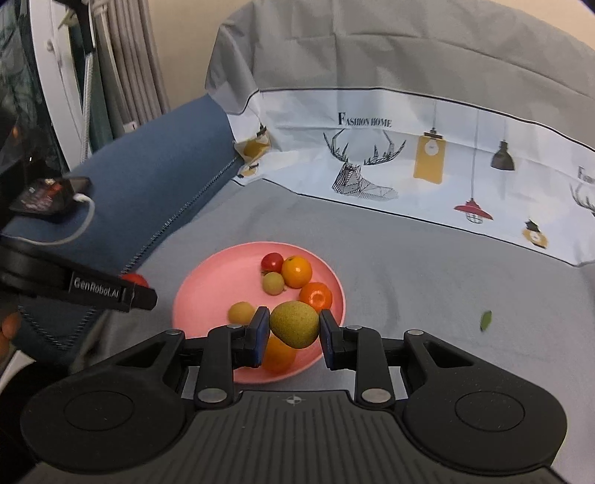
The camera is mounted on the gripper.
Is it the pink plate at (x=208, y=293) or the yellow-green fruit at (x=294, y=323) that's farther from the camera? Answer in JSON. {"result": "pink plate"}
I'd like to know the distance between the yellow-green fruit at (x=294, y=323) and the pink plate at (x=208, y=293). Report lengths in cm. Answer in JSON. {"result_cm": 23.7}
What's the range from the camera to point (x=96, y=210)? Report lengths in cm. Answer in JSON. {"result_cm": 28.6}
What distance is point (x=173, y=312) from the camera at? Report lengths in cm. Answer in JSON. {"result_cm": 29.6}
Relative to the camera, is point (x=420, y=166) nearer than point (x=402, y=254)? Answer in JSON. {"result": false}
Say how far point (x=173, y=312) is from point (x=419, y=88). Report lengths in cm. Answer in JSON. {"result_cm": 58.5}
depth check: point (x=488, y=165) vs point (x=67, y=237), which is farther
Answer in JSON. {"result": "point (x=488, y=165)"}
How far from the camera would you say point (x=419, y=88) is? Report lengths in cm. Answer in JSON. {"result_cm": 45.9}
